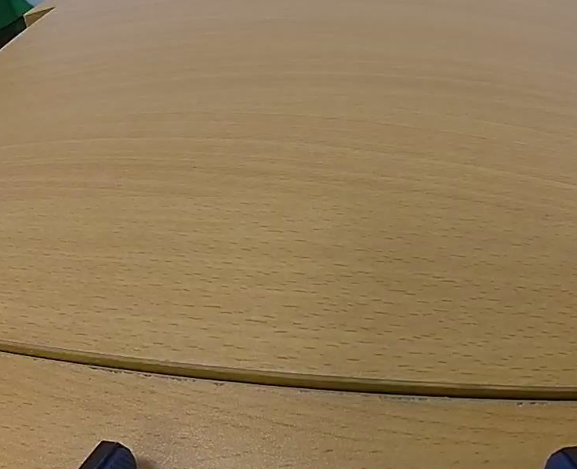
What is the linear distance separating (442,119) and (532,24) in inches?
7.23

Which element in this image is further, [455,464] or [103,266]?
[103,266]

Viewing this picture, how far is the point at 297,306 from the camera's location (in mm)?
141

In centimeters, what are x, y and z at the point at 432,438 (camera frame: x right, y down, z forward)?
(3.6, 5.0, 10.9)

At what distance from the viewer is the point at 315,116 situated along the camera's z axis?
0.212 metres

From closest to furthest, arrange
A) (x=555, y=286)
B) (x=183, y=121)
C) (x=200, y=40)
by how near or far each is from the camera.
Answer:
(x=555, y=286)
(x=183, y=121)
(x=200, y=40)

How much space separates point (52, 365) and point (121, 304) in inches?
1.17

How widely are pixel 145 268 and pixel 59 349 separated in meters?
0.039

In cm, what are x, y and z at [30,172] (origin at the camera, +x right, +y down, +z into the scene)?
(-12.2, -3.3, 20.5)

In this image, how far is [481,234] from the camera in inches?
6.13

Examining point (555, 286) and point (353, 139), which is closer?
point (555, 286)

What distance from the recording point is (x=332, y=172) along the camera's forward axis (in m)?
0.183

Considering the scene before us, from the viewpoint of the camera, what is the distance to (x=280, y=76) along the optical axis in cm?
24.3

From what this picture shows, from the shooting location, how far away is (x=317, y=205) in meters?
0.170

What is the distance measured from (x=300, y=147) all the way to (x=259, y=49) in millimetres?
107

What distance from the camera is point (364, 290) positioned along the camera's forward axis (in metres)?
0.142

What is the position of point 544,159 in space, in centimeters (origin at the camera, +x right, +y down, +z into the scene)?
(10.8, -3.5, 18.4)

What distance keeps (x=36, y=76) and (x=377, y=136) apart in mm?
242

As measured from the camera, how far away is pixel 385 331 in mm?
132

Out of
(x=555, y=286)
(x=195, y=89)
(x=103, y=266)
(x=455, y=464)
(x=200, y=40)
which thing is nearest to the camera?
(x=455, y=464)

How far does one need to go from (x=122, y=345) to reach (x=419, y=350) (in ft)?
0.283

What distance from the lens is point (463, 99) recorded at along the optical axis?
0.220 metres

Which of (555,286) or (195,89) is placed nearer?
(555,286)
